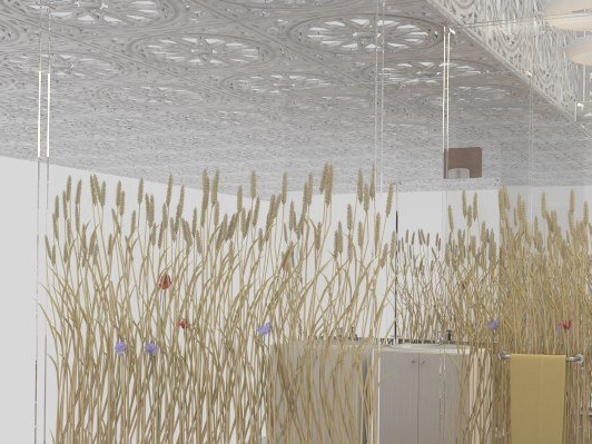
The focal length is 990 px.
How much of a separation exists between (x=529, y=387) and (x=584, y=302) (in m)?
0.52

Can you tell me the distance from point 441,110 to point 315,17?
98.8 inches

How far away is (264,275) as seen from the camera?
14.3 feet

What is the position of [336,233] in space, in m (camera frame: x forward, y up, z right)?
(4.22, -0.05, 0.17)

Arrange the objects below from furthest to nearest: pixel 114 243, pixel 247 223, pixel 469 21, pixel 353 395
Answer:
pixel 469 21 > pixel 114 243 > pixel 247 223 > pixel 353 395

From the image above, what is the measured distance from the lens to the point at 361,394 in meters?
4.13

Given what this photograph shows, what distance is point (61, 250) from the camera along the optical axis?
487 cm

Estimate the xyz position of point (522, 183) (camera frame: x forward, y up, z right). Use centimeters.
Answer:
(514, 20, 118)

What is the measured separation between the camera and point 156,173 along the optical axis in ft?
15.2

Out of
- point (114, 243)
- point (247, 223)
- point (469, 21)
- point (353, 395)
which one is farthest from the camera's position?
point (469, 21)

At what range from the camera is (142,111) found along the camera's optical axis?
4.70 m

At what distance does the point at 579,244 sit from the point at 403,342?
1.97 metres

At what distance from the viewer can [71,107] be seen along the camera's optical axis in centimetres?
489

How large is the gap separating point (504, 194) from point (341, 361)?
154 centimetres

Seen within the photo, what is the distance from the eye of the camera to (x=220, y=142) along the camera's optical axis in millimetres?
4504

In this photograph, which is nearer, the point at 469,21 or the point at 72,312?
the point at 72,312

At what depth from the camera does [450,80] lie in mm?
5352

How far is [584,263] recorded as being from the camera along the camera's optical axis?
4.97 m

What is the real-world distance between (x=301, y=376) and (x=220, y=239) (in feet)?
2.38

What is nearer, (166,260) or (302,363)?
(302,363)

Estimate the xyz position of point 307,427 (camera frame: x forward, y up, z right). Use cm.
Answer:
(423, -89, 5)

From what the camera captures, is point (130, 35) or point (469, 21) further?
point (469, 21)

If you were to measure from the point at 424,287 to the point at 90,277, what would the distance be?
2623mm
